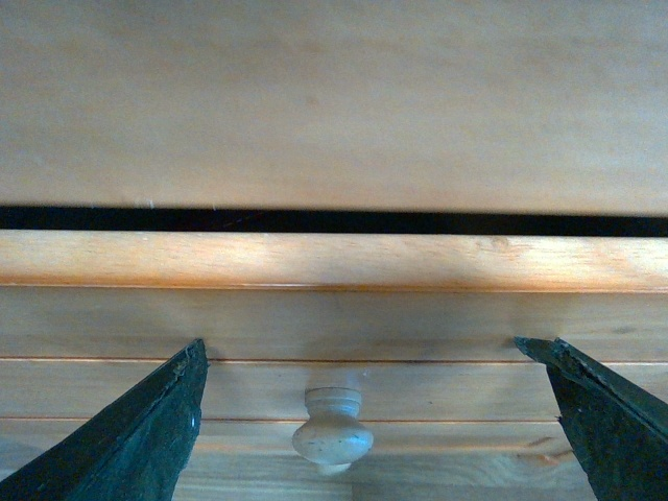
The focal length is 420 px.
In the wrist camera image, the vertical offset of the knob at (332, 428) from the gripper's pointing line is 2.1cm down.
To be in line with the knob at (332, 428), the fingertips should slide 0.8cm left.
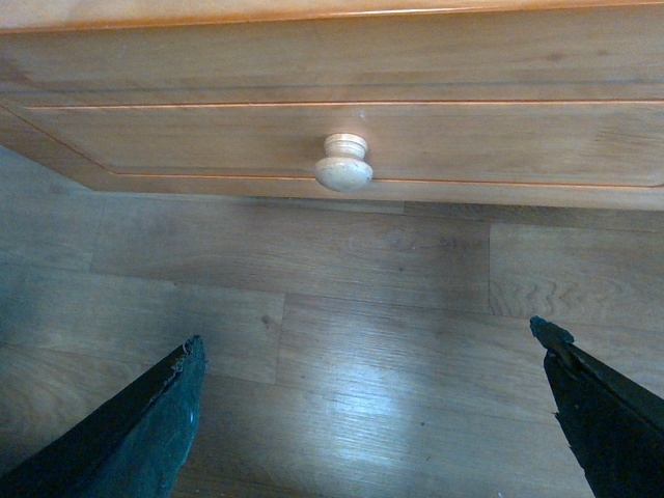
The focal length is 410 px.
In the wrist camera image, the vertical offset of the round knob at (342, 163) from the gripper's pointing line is 1.9cm up.
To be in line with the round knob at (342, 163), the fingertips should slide 0.4cm left.
